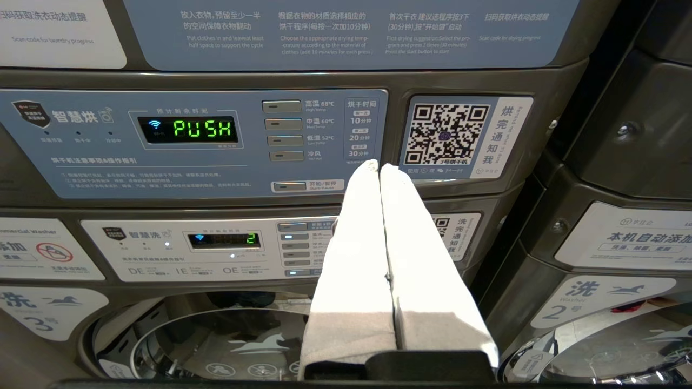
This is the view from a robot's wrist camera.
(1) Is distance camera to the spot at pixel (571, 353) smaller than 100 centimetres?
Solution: Yes
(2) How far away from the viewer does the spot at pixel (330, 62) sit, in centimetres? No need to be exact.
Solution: The spot at pixel (330, 62) sits about 24 centimetres away.
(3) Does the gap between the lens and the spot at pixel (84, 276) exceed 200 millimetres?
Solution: Yes
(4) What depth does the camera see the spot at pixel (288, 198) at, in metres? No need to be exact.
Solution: About 0.32 metres from the camera.
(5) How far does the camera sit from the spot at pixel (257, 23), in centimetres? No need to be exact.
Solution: The depth is 22 centimetres.
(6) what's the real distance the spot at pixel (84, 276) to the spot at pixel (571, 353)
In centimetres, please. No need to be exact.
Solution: It comes to 80 centimetres.
